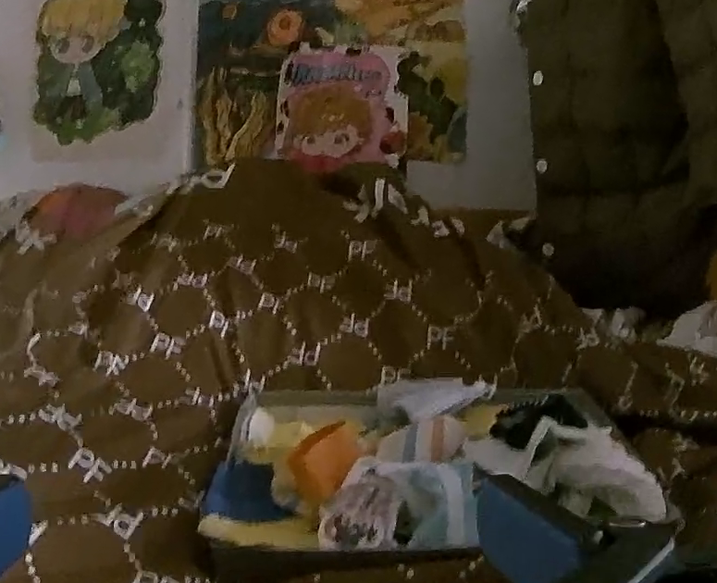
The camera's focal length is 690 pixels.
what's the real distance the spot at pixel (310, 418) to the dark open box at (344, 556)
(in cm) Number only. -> 25.2
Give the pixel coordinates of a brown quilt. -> (99, 362)
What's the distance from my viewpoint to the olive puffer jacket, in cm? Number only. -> 86.3
